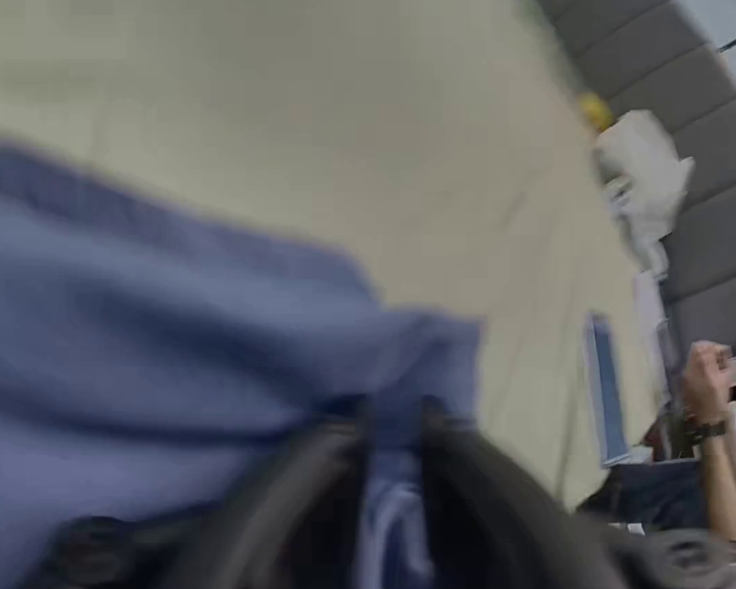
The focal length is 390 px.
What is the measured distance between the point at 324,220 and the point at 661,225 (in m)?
0.69

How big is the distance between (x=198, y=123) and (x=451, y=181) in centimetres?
17.0

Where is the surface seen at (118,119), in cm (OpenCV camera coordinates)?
(-9.9, -6.4, 12.2)

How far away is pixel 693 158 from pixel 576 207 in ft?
1.45

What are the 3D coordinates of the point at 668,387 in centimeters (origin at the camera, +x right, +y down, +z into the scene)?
(46.8, 16.7, 48.8)

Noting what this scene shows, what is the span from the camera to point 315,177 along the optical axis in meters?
0.18

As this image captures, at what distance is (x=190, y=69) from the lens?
147 mm

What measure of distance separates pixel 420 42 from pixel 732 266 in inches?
26.94

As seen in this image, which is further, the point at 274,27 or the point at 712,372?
the point at 712,372

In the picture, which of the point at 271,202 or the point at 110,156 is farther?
the point at 271,202

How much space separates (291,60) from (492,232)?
0.18 metres

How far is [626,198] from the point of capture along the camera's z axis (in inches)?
20.16

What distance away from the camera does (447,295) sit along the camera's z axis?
219mm

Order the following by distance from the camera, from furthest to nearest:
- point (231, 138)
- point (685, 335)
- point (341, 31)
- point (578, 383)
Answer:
point (685, 335)
point (578, 383)
point (341, 31)
point (231, 138)

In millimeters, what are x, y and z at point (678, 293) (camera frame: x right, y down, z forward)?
(592, 19, 592)

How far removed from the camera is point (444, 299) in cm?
21.6

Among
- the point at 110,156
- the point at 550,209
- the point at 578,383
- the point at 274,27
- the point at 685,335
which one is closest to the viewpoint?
the point at 110,156

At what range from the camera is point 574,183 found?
43.2 cm

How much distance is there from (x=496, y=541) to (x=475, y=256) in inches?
8.15

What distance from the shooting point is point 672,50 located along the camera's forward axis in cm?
54.5

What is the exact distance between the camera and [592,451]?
0.27 meters

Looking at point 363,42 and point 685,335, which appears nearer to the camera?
point 363,42

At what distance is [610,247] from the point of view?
45.1cm
